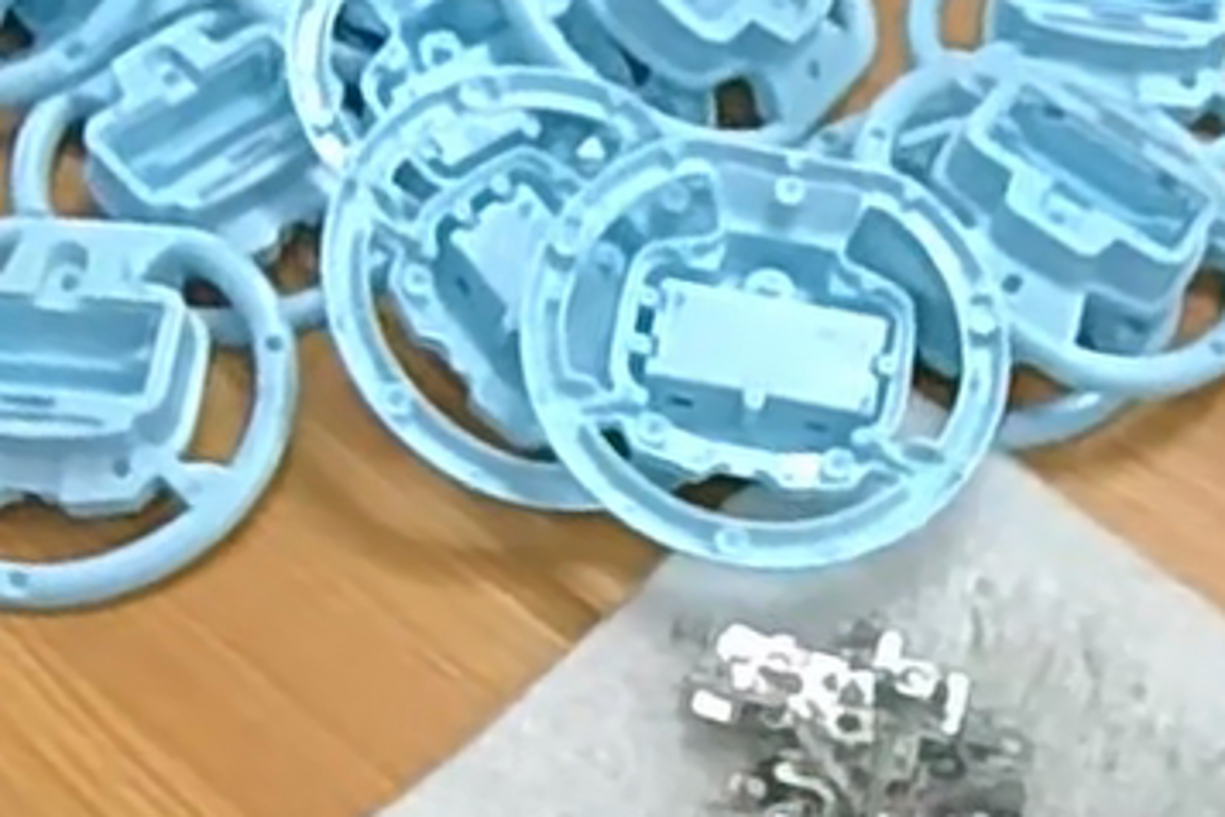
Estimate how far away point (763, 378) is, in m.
0.470
